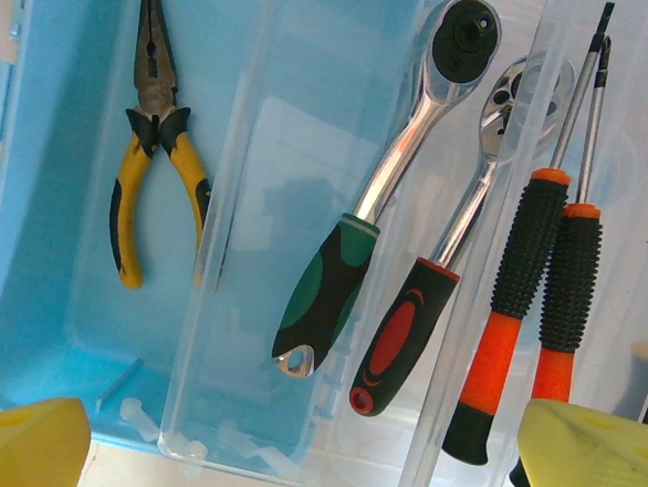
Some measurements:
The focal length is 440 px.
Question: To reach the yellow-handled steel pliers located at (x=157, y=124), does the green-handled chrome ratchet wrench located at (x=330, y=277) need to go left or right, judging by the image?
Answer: Left

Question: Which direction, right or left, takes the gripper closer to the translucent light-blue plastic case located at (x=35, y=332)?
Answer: Left

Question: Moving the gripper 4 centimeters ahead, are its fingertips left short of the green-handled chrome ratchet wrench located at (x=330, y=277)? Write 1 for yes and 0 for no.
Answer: 1

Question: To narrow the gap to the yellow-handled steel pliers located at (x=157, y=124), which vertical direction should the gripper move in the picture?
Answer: Up

